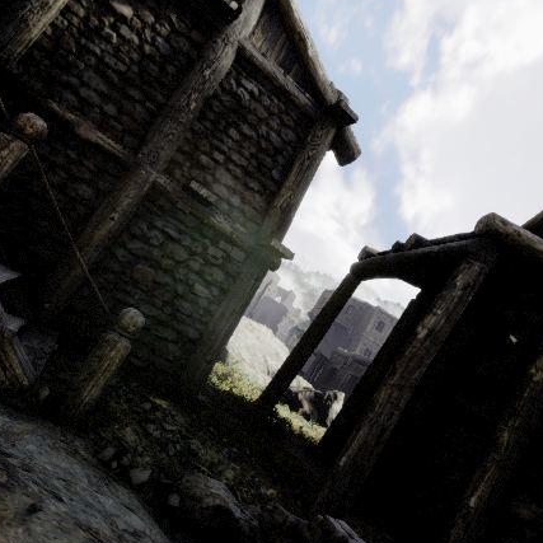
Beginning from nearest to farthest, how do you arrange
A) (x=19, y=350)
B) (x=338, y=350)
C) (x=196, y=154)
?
(x=19, y=350) < (x=196, y=154) < (x=338, y=350)

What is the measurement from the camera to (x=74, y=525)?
2.72 meters

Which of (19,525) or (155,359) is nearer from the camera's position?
(19,525)

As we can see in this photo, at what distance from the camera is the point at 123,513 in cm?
332

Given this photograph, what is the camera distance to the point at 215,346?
276 inches

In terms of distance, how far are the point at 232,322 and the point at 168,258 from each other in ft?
5.08

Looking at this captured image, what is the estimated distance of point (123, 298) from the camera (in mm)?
6379

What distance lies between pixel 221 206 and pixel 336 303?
15.7 ft

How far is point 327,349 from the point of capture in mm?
39262

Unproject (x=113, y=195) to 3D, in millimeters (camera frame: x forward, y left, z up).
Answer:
(6117, 2394, 1167)

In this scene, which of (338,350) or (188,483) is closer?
(188,483)

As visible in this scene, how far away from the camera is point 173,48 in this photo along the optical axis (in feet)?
21.5

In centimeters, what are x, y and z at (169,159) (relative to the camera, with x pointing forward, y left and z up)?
(654, 166, 183)

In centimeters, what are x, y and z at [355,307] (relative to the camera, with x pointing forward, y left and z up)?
(3825, -781, -325)

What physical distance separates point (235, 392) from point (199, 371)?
3.95m

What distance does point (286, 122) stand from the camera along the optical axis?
752 centimetres

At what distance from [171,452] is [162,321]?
95.8 inches

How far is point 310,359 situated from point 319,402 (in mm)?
26407

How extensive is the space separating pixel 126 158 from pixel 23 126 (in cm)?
238

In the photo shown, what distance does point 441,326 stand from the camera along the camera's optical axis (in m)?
6.11

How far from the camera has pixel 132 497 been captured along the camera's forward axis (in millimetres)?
3707

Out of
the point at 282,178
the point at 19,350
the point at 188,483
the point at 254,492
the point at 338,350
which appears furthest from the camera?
the point at 338,350

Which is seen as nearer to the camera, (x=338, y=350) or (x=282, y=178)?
(x=282, y=178)
